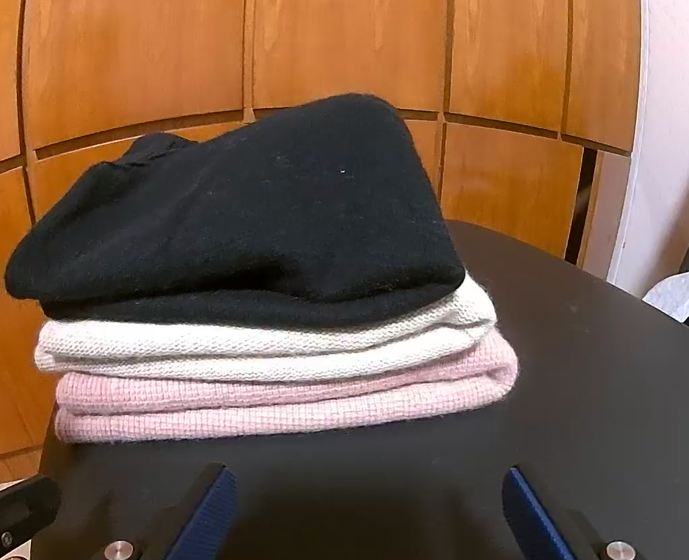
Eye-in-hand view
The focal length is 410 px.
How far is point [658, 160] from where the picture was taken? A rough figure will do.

96 cm

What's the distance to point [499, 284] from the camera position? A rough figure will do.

40 cm

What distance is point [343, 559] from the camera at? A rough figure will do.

14 cm

